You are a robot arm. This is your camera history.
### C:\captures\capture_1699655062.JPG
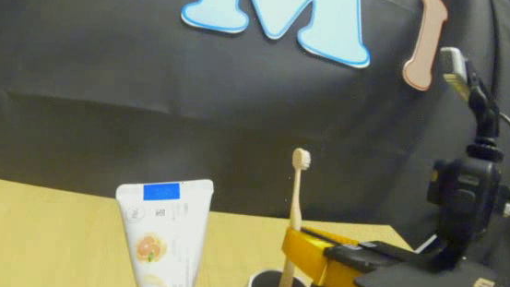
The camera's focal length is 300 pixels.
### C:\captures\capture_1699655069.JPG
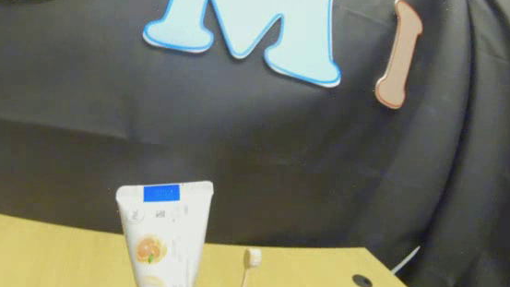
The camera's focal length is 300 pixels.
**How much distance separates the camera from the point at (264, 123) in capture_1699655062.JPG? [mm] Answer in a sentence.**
Looking through the camera, the point at (264, 123) in capture_1699655062.JPG is about 621 millimeters away.

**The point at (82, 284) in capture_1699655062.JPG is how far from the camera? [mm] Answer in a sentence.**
The point at (82, 284) in capture_1699655062.JPG has a depth from the camera of 303 millimeters.

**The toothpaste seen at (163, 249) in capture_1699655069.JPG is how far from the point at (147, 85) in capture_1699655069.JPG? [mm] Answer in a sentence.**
As the crow flies, the point at (147, 85) in capture_1699655069.JPG to the toothpaste seen at (163, 249) in capture_1699655069.JPG is 471 millimeters.

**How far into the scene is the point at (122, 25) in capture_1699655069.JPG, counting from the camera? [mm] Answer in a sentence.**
The camera sees the point at (122, 25) in capture_1699655069.JPG at a depth of 465 millimeters.

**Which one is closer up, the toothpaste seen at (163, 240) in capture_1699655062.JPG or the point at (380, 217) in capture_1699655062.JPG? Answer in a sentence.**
When the toothpaste seen at (163, 240) in capture_1699655062.JPG and the point at (380, 217) in capture_1699655062.JPG are compared by distance to the camera, the closer is the toothpaste seen at (163, 240) in capture_1699655062.JPG.

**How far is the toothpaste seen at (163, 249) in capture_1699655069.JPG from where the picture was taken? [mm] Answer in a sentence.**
By my estimate, the toothpaste seen at (163, 249) in capture_1699655069.JPG is 91 millimeters from the camera.

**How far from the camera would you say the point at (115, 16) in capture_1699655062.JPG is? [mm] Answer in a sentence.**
The point at (115, 16) in capture_1699655062.JPG appears at a camera distance of 472 millimeters.

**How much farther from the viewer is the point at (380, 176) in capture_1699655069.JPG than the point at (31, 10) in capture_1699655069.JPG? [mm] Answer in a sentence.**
The point at (380, 176) in capture_1699655069.JPG sits deeper in the scene than the point at (31, 10) in capture_1699655069.JPG, by 400 millimeters.

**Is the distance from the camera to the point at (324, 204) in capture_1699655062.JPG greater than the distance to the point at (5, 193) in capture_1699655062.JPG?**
yes

